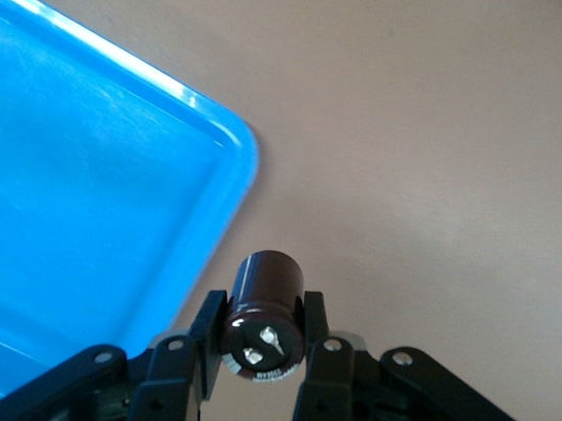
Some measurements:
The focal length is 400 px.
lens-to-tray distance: 29.4 centimeters
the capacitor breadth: 2.5 centimeters
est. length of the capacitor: 5.0 centimeters
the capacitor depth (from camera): 12.9 centimeters
